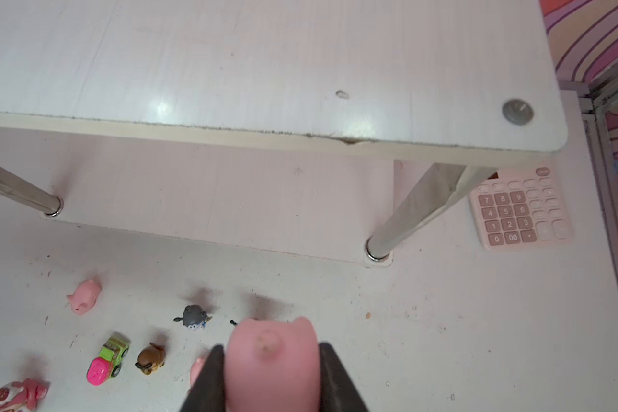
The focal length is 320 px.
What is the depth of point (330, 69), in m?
0.16
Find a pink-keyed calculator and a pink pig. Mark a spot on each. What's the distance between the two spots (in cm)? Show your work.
Pink-keyed calculator: pixel (516, 201), depth ≈ 46.1 cm
Pink pig: pixel (270, 355), depth ≈ 7.8 cm
Offset across the image ≈ 35.5 cm
Depth offset = 46.1 − 7.8 = 38.3 cm
Distance = √(offset across the image² + depth offset²) = √(35.5² + 38.3²) = 52.2 cm
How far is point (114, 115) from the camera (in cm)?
16.9
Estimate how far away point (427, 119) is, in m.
0.15
